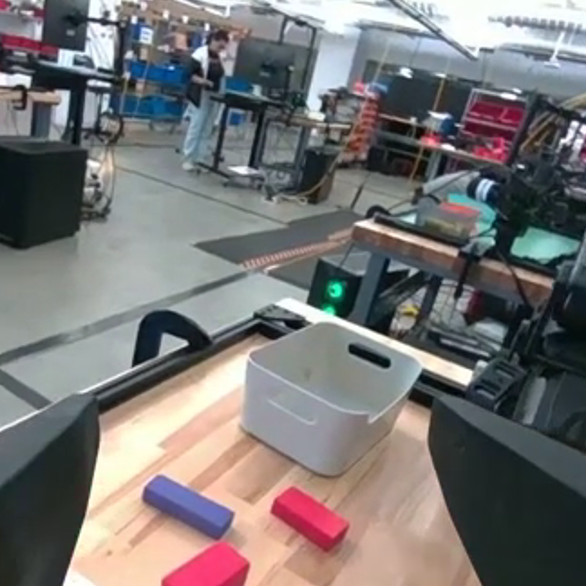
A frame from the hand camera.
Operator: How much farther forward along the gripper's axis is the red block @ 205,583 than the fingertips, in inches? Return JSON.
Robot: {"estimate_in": 8.4}
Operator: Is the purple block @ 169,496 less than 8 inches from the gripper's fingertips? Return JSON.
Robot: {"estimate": false}
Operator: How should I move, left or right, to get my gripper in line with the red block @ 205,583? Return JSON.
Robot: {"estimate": "left"}
